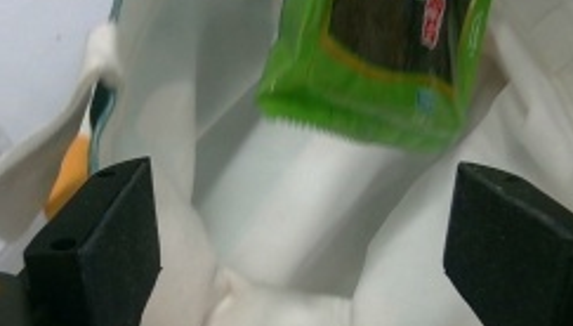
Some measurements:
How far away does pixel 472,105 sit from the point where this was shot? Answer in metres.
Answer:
The camera is 0.325 meters from pixel 472,105.
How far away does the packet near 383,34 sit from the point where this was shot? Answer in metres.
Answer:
The camera is 0.170 meters from the packet near 383,34.
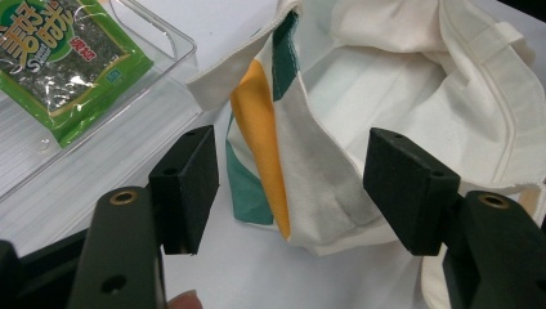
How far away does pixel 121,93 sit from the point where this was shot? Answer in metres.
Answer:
The camera is 0.272 meters from pixel 121,93.
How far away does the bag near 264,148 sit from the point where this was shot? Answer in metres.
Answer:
The camera is 0.167 meters from the bag near 264,148.
